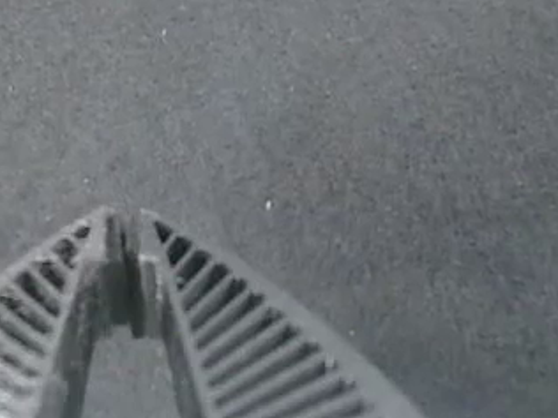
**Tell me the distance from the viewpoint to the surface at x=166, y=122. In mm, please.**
179 mm

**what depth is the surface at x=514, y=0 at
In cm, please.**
18.2 cm

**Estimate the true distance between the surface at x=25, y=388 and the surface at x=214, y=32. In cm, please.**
11.2 cm

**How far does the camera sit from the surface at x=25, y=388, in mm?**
91 mm

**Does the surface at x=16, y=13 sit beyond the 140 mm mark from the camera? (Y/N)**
Y

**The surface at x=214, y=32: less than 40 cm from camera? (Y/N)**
Y

